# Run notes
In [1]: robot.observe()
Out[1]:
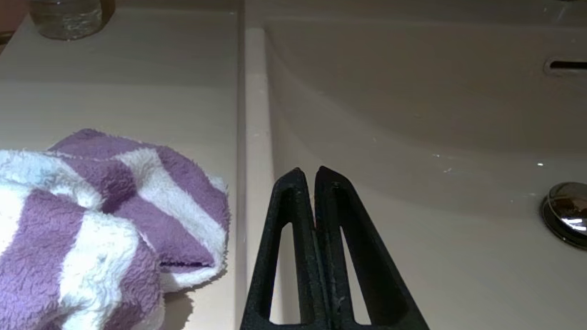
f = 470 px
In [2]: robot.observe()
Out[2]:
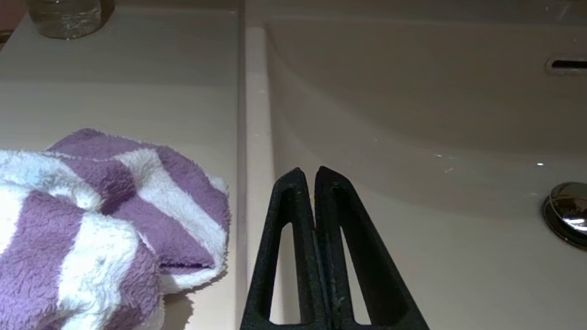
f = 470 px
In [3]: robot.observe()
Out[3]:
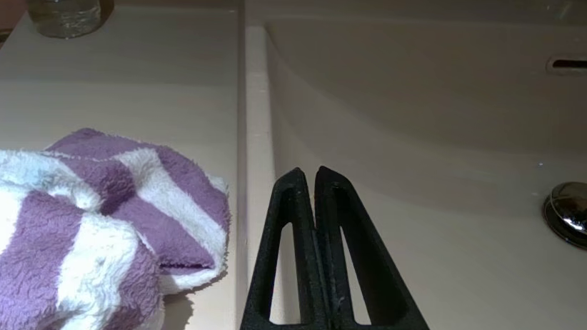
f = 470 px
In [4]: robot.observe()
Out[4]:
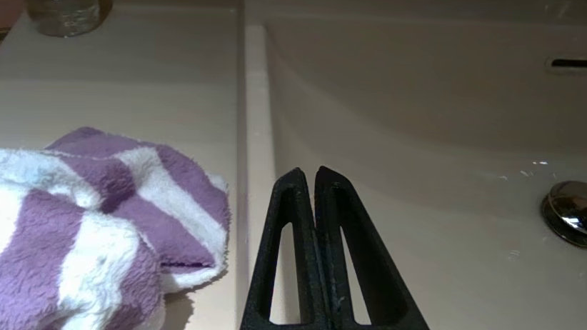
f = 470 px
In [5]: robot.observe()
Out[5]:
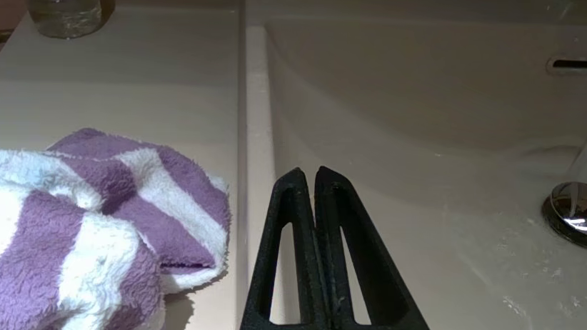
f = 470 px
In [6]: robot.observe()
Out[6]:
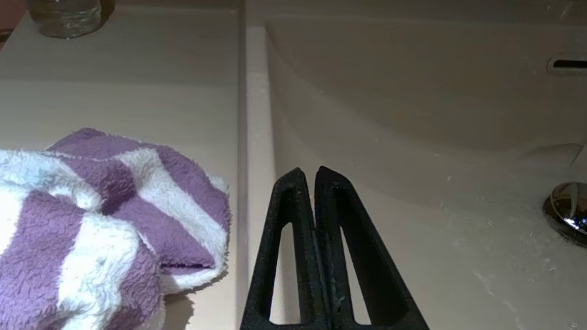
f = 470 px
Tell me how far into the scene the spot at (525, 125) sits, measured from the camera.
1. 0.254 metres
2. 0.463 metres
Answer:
2
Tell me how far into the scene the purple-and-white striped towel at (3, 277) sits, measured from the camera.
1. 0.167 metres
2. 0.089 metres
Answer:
1
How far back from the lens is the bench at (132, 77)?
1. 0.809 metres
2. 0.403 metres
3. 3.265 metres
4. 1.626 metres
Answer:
2
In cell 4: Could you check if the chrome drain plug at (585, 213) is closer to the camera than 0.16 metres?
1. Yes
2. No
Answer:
2
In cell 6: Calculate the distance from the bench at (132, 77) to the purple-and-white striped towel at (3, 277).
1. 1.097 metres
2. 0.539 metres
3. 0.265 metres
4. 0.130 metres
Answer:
3
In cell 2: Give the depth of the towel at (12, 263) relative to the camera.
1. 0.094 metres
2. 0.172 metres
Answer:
2
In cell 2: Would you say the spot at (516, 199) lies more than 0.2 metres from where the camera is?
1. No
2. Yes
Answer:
2
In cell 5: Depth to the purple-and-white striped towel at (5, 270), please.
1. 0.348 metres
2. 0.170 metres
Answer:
2
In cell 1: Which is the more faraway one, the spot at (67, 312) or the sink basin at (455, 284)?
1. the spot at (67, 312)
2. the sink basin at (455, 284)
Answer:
2
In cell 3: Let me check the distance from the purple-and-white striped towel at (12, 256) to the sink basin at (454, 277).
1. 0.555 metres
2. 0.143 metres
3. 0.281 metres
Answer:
3
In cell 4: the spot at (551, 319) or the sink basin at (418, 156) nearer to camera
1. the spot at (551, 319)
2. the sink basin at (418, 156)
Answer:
1
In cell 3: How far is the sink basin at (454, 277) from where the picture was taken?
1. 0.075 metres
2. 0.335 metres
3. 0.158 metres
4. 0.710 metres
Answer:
2
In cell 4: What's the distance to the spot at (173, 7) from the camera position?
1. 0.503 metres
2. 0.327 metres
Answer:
1
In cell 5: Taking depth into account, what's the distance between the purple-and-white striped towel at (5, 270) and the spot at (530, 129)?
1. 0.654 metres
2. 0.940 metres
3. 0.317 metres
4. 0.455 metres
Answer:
4
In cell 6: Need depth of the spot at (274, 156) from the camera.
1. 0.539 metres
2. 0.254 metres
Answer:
2
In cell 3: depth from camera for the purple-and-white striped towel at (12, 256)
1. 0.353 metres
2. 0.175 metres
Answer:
2
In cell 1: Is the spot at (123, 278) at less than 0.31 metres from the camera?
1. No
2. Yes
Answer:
2
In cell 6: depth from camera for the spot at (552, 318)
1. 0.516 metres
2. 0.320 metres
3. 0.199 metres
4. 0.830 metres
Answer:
2
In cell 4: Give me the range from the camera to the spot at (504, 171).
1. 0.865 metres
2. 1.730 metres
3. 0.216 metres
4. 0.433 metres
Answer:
4
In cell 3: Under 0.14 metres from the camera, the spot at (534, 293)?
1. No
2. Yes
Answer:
1
